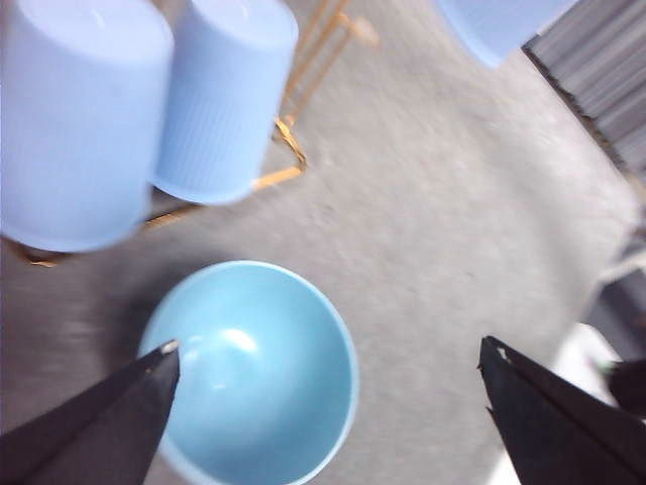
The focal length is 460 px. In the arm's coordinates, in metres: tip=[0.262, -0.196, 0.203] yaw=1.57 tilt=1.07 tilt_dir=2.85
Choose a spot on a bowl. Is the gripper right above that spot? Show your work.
Bowl: at (267, 393)
Where the gripper would land: (197, 461)
Error right in the image ~ 0.041 m
Error up in the image ~ 0.045 m
Image right, in the arm's axes = (cos(yaw), sin(yaw)) = (cos(1.57), sin(1.57)) = (0.001, 1.000)
Image up, in the arm's axes = (-sin(yaw), cos(yaw)) = (-1.000, 0.001)
Move = error right * image right + error up * image up = 0.041 * (0.001, 1.000) + 0.045 * (-1.000, 0.001) = (-0.045, 0.041) m
Target = tip + move = (0.262, -0.196) + (-0.045, 0.041) = (0.217, -0.155) m
Distance to move = sqrt((-0.045)**2 + 0.041**2) = 0.061 m
Lined up (within 0.02 m)? 0.061 >= 0.02, so no
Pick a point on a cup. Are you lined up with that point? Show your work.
Cup: at (86, 63)
Where the gripper would land: (197, 461)
Error right in the image ~ -0.090 m
Error up in the image ~ 0.109 m
Image right, in the arm's axes = (cos(yaw), sin(yaw)) = (cos(1.57), sin(1.57)) = (0.001, 1.000)
Image up, in the arm's axes = (-sin(yaw), cos(yaw)) = (-1.000, 0.001)
Move = error right * image right + error up * image up = -0.090 * (0.001, 1.000) + 0.109 * (-1.000, 0.001) = (-0.109, -0.090) m
Target = tip + move = (0.262, -0.196) + (-0.109, -0.090) = (0.153, -0.286) m
Distance to move = sqrt((-0.109)**2 + (-0.090)**2) = 0.141 m
Lined up (within 0.02 m)? 0.141 >= 0.02, so no
